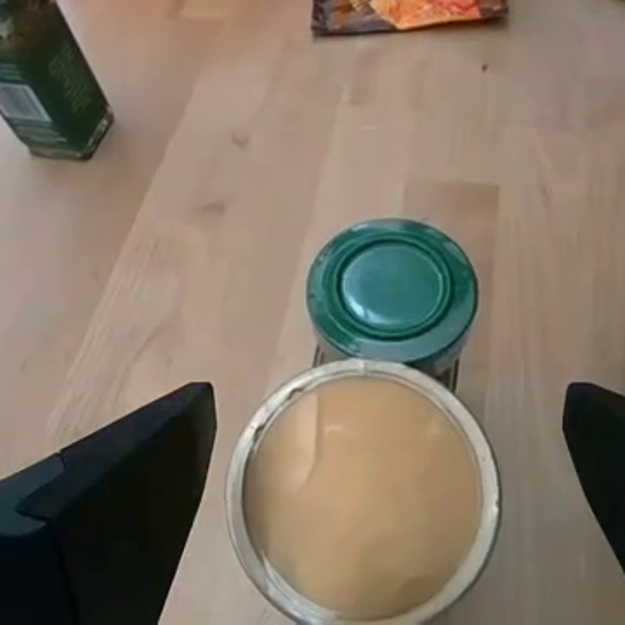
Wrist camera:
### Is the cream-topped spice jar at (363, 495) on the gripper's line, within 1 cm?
No

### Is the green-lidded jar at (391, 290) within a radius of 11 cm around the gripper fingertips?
Yes

